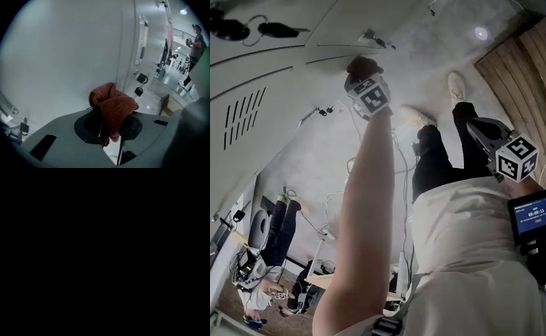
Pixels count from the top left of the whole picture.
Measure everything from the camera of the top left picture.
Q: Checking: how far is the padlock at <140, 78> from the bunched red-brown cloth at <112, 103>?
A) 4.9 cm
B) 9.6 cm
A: B
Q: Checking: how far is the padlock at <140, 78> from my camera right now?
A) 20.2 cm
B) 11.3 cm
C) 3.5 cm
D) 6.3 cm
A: B
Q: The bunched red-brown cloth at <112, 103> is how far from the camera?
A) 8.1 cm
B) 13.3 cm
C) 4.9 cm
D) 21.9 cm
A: A
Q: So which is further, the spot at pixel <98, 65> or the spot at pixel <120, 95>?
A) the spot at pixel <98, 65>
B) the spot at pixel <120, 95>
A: B
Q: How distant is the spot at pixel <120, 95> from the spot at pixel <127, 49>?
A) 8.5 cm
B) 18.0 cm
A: A
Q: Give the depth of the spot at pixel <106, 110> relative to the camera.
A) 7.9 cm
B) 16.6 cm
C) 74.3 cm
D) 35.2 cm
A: A
